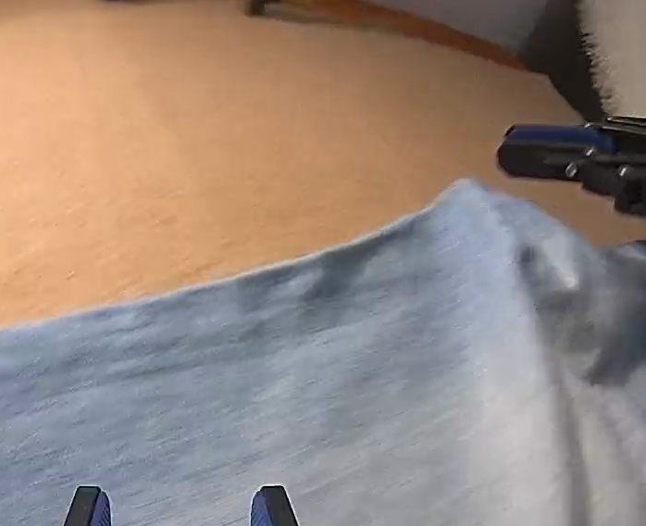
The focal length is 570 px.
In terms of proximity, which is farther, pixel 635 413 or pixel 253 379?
pixel 635 413

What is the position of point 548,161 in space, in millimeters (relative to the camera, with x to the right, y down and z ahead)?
(111, -51, 258)

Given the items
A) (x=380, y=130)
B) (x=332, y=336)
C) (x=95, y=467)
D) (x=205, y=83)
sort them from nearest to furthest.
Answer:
(x=95, y=467) → (x=332, y=336) → (x=205, y=83) → (x=380, y=130)

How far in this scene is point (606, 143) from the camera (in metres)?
0.270

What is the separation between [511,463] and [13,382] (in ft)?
0.544

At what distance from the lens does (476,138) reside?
0.408 metres

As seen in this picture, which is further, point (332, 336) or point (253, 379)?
point (332, 336)

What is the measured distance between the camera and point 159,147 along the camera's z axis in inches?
9.27

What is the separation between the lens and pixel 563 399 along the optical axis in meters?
0.222

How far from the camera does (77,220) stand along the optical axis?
0.615 feet

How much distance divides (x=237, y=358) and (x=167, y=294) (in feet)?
0.097

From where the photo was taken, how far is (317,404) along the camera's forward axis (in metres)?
0.172

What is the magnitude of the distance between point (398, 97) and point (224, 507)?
322mm

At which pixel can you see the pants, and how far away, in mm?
(99, 444), 132 mm

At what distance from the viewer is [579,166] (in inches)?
9.72

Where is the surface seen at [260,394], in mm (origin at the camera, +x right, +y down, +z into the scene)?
(-18, 39, 164)

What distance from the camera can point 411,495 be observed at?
0.546 ft

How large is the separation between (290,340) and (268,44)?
0.252 m
